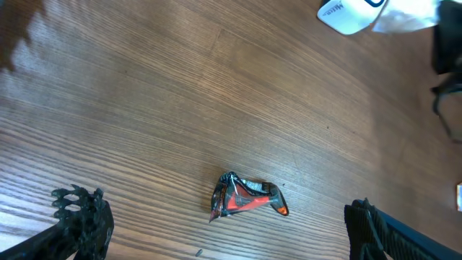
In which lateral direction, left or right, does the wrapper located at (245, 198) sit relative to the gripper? right
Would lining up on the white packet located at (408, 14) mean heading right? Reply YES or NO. YES
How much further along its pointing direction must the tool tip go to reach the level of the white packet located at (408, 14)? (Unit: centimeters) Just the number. 29.0
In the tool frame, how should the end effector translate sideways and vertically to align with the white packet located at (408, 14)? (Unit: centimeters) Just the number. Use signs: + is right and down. 24.6, -7.5
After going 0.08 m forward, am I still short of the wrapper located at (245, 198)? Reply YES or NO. YES
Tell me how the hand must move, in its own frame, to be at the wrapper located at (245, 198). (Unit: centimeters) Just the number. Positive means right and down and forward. 2.1, 16.9, 19.4
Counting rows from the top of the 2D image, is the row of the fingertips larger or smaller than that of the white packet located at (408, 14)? larger
